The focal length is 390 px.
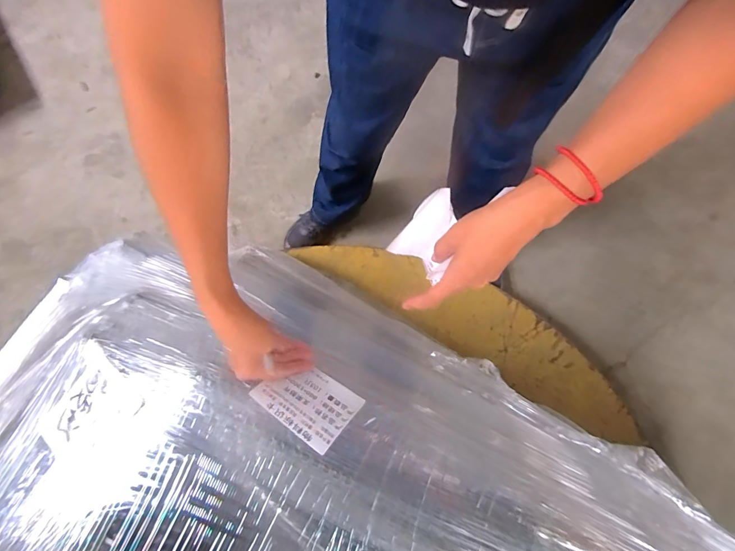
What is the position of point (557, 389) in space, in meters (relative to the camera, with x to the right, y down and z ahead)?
(0.468, 0.283, 0.956)

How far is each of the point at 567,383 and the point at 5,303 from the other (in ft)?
5.297

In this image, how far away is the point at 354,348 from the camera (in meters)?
0.931

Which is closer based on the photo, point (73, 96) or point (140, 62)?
point (140, 62)

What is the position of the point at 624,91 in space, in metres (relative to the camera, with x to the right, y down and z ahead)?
(0.187, -0.134, 0.282)

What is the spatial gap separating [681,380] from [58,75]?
7.184 feet

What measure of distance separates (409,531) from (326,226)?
0.828 m

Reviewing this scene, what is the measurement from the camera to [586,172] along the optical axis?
0.294m

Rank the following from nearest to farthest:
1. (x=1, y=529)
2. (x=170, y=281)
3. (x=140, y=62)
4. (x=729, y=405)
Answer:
(x=140, y=62), (x=1, y=529), (x=170, y=281), (x=729, y=405)

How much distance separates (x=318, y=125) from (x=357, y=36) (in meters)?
0.813

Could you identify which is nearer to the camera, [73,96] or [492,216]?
[492,216]

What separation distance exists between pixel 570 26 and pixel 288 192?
0.897 m

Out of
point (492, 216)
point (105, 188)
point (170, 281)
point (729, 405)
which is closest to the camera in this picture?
point (492, 216)

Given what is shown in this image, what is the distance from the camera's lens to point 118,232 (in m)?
1.214

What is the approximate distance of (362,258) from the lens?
1040mm

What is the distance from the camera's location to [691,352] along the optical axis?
1057 millimetres

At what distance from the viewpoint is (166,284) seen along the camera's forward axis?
23.53 inches

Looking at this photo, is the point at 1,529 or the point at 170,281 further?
the point at 170,281

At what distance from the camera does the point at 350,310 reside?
979 mm

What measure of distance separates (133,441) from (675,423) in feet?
4.012

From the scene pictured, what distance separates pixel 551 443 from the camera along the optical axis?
2.093ft

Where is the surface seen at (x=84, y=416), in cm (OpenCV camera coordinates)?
(-29.4, 14.6, 40.1)

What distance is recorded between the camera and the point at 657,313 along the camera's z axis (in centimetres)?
110.2
